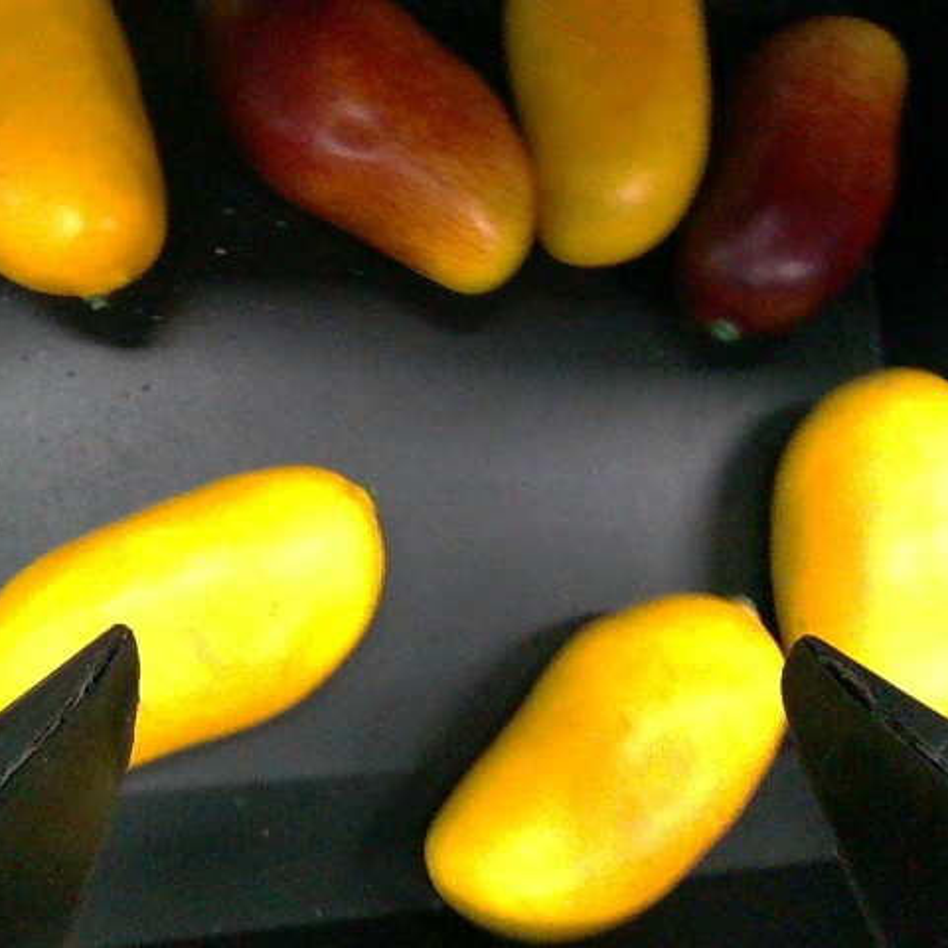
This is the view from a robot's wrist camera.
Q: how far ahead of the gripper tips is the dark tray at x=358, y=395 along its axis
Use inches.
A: The dark tray at x=358, y=395: 6.3 in.
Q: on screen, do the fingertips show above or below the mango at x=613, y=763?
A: In the photo, the fingertips are above the mango at x=613, y=763.
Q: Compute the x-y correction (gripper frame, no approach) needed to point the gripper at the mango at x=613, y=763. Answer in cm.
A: You'd move 4.8 cm right and 9.5 cm down.
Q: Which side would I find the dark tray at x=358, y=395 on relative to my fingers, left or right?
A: From what I can see, left.
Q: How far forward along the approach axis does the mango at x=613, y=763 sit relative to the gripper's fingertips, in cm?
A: Around 6.4 cm forward.
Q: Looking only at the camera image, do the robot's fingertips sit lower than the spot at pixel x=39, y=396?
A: Yes.
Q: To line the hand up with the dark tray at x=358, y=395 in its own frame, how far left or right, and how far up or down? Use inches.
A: You'd move 0.8 in left and 1.3 in down.
